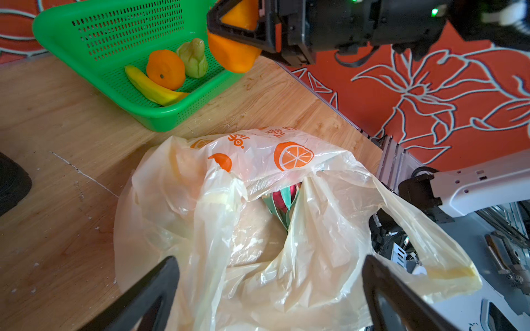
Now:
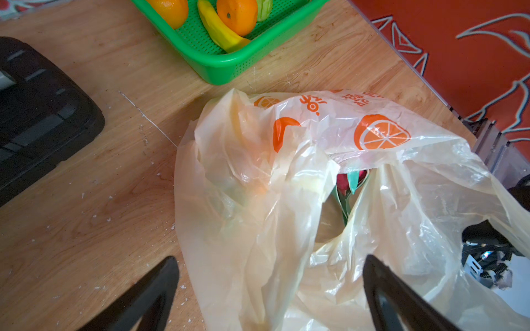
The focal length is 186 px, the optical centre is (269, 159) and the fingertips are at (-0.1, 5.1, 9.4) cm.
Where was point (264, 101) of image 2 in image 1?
[200, 143]
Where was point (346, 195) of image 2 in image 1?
[285, 212]
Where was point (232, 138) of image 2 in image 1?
[170, 178]
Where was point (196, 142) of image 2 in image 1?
[134, 187]
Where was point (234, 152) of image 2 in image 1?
[172, 190]
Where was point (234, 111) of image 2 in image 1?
[173, 154]
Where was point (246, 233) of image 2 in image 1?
[181, 258]
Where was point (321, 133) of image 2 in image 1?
[250, 163]
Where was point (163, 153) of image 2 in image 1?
[102, 206]
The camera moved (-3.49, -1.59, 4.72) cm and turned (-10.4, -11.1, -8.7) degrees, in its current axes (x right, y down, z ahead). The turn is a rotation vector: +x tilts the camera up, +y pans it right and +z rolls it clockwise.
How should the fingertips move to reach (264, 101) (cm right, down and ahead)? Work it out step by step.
In image 1: (200, 143)
Lens distortion: small
Corrected for the turn = (200, 143) rotated by (10.4, 11.1, 8.7) degrees = (243, 102)
Shift in x = 243 - 264 = -21 px
Pixels from centre = 243 - 269 = -26 px
Depth = (focal length · move right - pixels from centre · move ahead) / shift = (186 · (-3.49) - (-26) · 4.72) / (-21) = (-649.14 - (-122.72)) / (-21) = -526.42 / (-21) = 25.1 cm
Right of the camera ≈ -0.6 cm
Down from the camera ≈ -7.3 cm
From the fingertips = (right, down, depth) - fingertips = (-0.6, -7.3, 25.1) - (-0.1, 5.1, 9.4) = (-0.5, -12.4, 15.7) cm
Between the fingers? no
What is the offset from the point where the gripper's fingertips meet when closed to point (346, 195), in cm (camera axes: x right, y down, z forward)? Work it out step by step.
In image 1: (285, 212)
Lens distortion: small
Corrected for the turn = (285, 212) rotated by (10.4, 11.1, 8.7) degrees = (315, 183)
Shift in x = 315 - 346 = -31 px
Pixels from centre = 315 - 269 = 46 px
Depth = (focal length · move right - pixels from centre · move ahead) / shift = (186 · (-3.49) - 46 · 4.72) / (-31) = (-649.14 - 217.12) / (-31) = -866.26 / (-31) = 27.9 cm
Right of the camera ≈ 11.5 cm
Down from the camera ≈ 5.0 cm
From the fingertips = (right, down, depth) - fingertips = (11.5, 5.0, 27.9) - (-0.1, 5.1, 9.4) = (11.6, -0.1, 18.5) cm
Between the fingers? no
